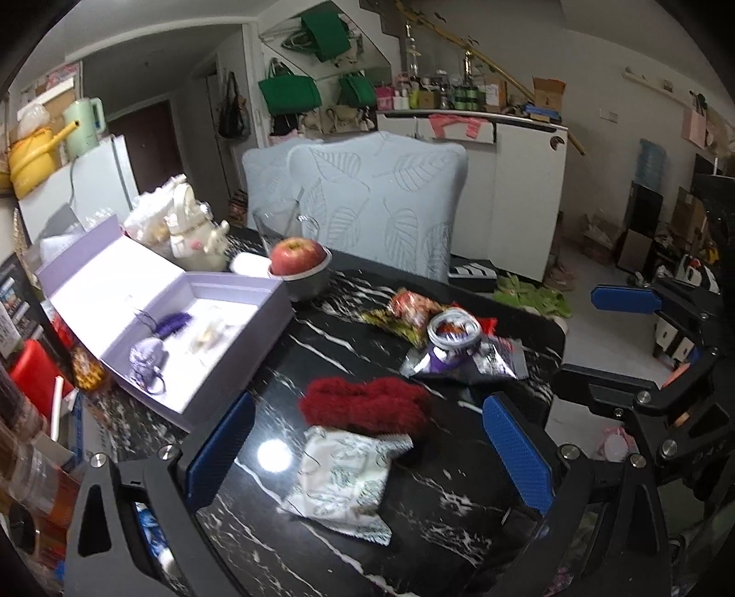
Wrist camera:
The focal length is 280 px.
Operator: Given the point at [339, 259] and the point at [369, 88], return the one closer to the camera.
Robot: point at [339, 259]
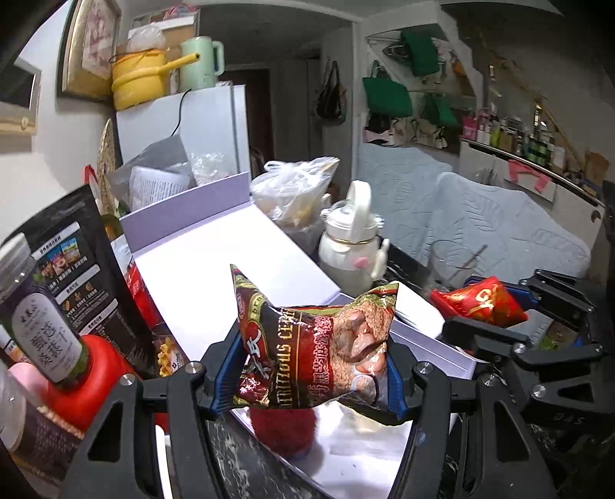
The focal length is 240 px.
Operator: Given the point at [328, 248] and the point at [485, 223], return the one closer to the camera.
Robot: point at [328, 248]
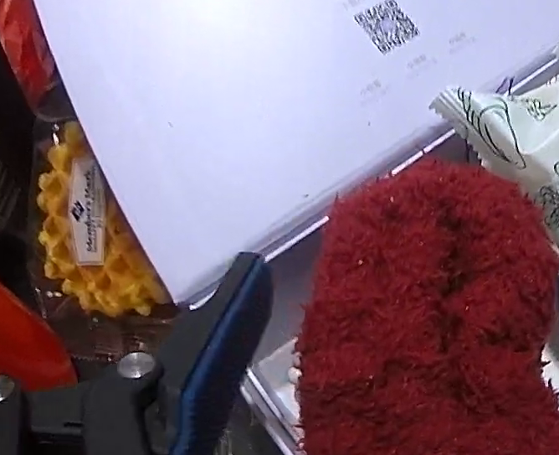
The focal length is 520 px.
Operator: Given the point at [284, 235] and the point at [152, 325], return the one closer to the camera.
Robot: point at [284, 235]
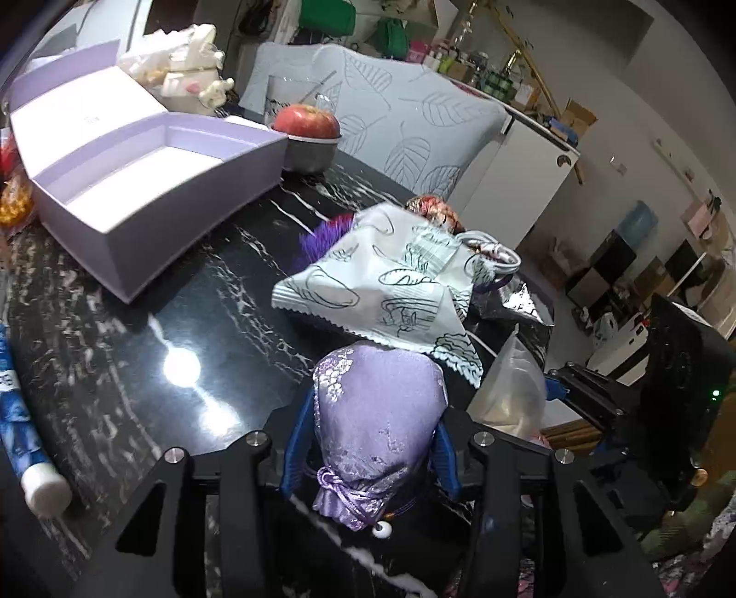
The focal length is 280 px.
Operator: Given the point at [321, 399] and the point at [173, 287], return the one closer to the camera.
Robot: point at [321, 399]
